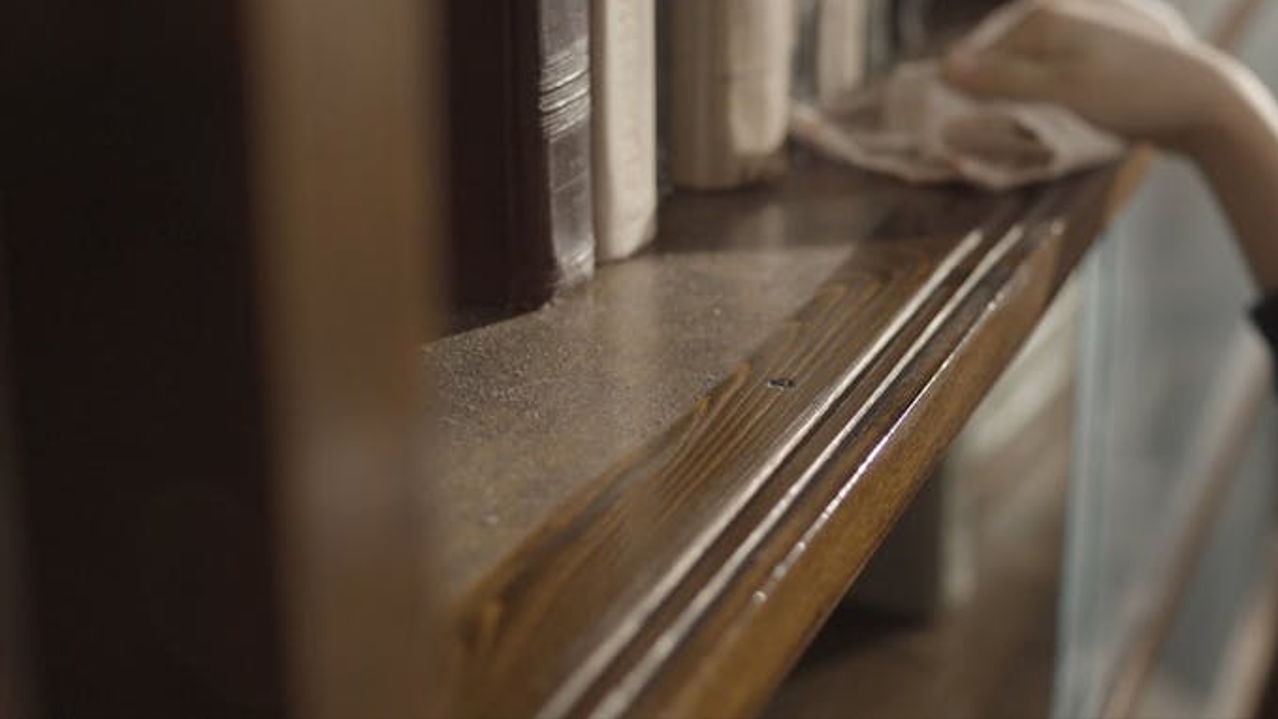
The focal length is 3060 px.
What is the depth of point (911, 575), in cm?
173.2
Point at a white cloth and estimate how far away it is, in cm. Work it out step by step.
Location: (968, 125)
Edges: (836, 159), (1182, 23)
Apparent size = √((1182 - 836)² + (159 - 23)²) = 372 px
True size ≈ 19.0 cm
Depth = focal length · true size / apparent size = 3060 · 19.0 / 372 = 156.3 cm
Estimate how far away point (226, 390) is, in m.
0.89
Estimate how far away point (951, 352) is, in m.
1.24
